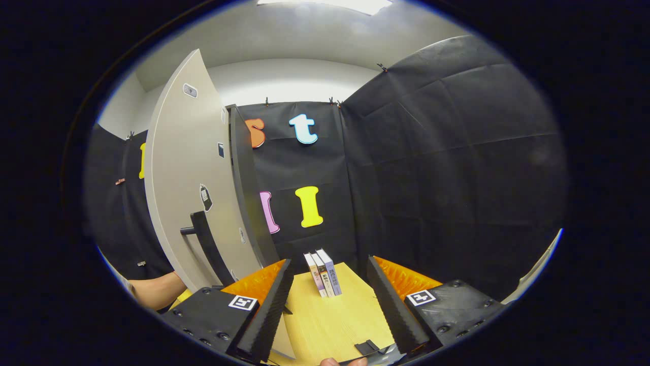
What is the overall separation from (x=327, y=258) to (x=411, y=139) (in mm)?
658

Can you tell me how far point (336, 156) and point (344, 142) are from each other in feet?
0.47

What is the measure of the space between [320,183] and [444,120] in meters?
0.82

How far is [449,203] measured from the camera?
1.582 feet

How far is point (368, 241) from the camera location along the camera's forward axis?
3.249 ft

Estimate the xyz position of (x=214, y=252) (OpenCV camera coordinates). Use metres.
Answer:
(-0.121, 0.081, 0.132)

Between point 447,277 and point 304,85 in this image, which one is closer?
point 447,277

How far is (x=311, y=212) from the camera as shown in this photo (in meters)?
1.03

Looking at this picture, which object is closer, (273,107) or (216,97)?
(216,97)

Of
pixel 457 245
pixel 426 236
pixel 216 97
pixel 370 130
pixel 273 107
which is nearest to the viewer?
pixel 216 97

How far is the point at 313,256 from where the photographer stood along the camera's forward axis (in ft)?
2.12

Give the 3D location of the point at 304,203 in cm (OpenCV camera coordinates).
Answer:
(-13.8, 11.5, 101.6)

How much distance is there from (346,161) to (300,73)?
1.06 meters

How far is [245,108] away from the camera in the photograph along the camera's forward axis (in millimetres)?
906

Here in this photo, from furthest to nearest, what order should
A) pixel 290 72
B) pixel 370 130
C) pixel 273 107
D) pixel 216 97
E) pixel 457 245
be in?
1. pixel 290 72
2. pixel 273 107
3. pixel 370 130
4. pixel 457 245
5. pixel 216 97

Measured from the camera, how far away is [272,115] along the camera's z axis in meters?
0.97

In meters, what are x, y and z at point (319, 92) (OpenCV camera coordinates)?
(-0.060, -0.904, 1.168)

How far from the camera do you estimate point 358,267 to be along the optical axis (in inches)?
43.48

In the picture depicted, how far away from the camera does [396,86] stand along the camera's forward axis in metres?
0.59

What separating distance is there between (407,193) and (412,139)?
27.8 centimetres

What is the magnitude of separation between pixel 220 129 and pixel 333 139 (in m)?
0.88

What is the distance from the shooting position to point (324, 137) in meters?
1.09
